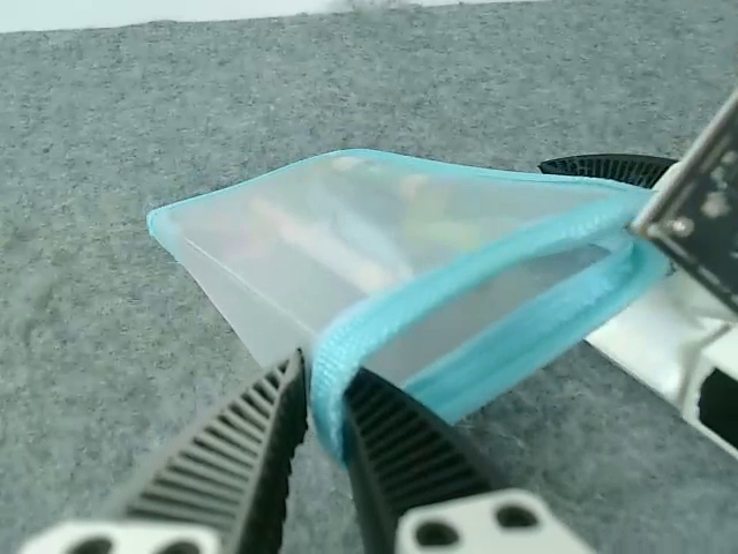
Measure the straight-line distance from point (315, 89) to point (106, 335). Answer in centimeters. 18.6 cm
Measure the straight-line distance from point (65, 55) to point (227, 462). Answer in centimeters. 35.4 cm
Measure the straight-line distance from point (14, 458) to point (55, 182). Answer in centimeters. 15.0 cm
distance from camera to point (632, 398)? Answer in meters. 0.224 m
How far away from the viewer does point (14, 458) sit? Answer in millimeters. 223 mm
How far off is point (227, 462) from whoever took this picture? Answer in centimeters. 8.8 cm
